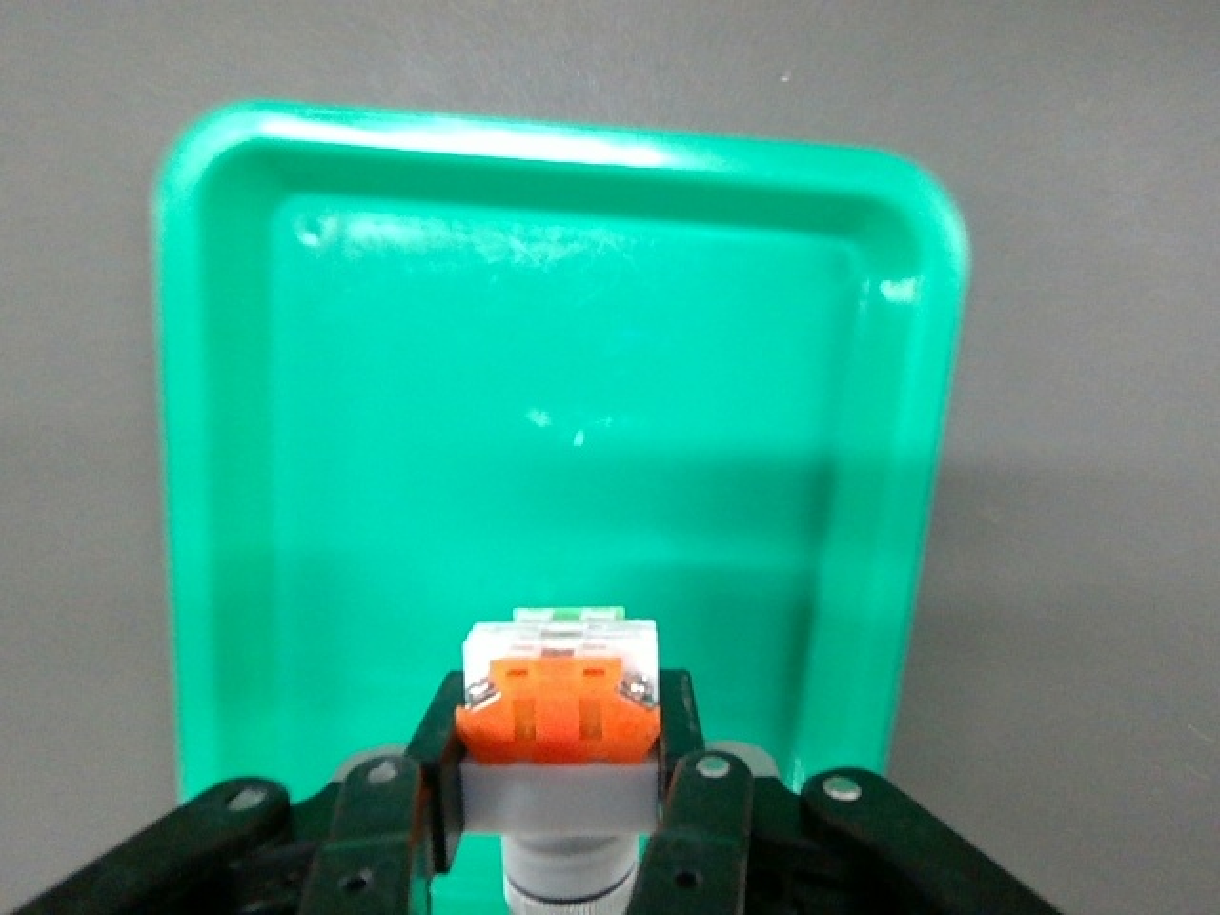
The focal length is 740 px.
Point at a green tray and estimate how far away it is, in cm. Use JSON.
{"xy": [492, 366], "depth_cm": 27.4}
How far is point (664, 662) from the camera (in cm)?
29.5
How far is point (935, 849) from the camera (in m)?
0.10
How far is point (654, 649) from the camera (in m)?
0.14
